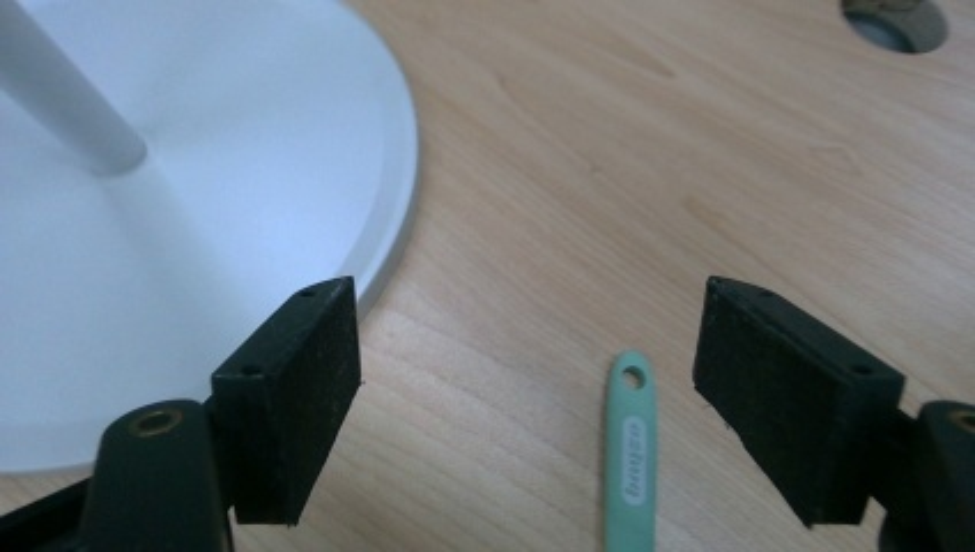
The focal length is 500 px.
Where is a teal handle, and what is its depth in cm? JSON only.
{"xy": [631, 396], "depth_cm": 15.0}
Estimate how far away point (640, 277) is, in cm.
17.2
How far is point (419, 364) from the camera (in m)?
0.16
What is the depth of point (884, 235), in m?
0.18
